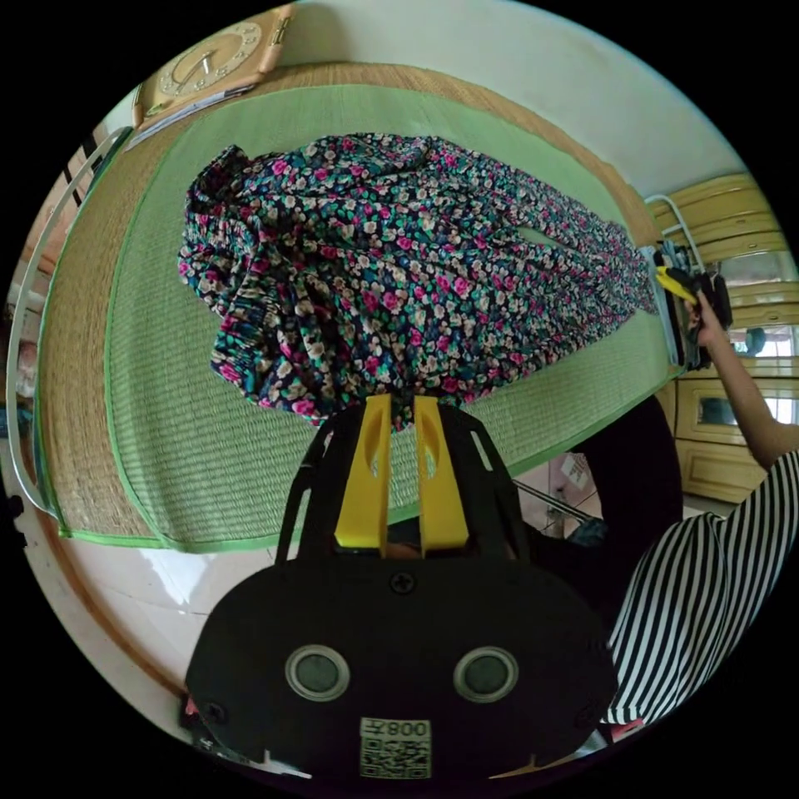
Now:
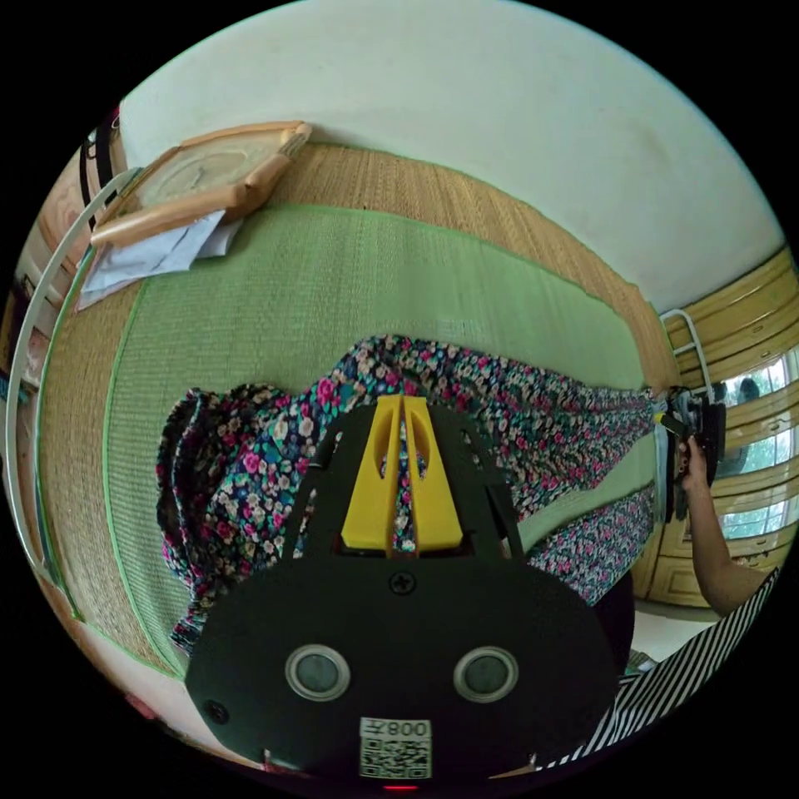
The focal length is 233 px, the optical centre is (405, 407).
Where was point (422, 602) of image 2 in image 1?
on the gripper
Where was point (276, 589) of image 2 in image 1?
on the gripper
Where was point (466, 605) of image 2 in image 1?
on the gripper
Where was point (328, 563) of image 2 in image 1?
on the gripper
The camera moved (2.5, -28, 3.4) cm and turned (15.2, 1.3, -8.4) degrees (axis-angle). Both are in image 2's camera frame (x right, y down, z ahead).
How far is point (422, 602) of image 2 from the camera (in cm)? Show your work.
In image 1: it moves with the camera, so can't triangulate
Depth by eye: about 4.2 cm
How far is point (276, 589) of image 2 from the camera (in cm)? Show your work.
In image 1: it moves with the camera, so can't triangulate
Depth by eye: about 4.2 cm
